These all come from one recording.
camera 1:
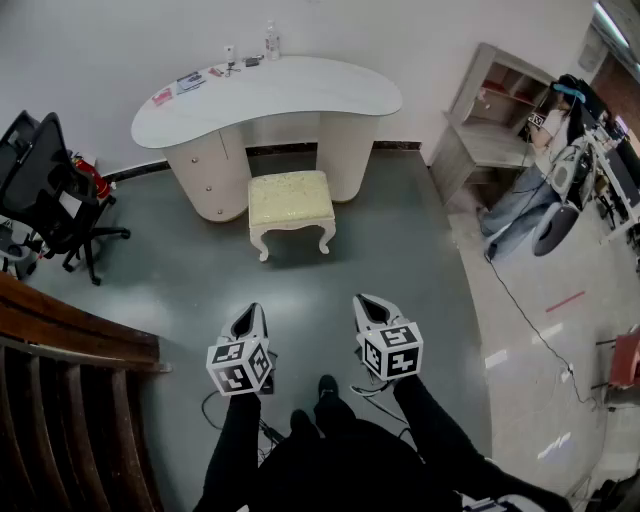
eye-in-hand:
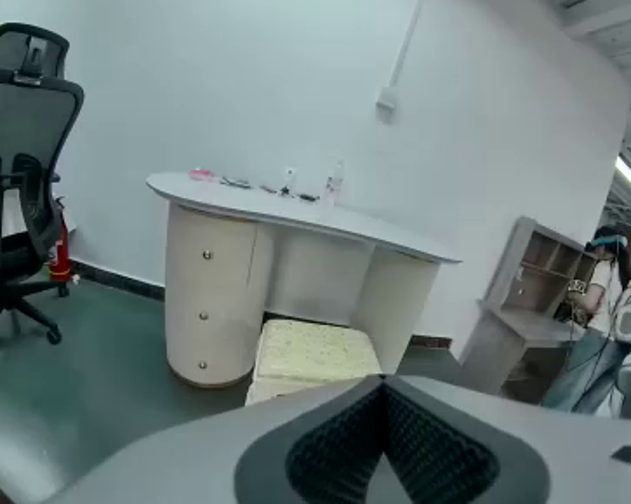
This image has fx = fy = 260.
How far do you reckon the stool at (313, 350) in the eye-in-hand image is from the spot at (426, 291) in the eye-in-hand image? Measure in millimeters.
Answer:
534
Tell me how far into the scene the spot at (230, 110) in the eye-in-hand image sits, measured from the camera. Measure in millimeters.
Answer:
1181
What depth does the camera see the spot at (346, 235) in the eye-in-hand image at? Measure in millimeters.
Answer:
836
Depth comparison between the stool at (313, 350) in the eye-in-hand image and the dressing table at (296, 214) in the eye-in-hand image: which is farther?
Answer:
dressing table
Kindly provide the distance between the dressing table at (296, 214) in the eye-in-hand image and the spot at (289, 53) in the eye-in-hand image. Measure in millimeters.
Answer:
857
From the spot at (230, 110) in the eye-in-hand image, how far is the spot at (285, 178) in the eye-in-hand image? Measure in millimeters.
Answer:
427
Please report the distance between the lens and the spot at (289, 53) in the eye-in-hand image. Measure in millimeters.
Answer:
1102
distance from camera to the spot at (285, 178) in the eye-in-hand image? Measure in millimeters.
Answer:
1253
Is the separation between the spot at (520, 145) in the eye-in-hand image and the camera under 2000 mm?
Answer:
yes
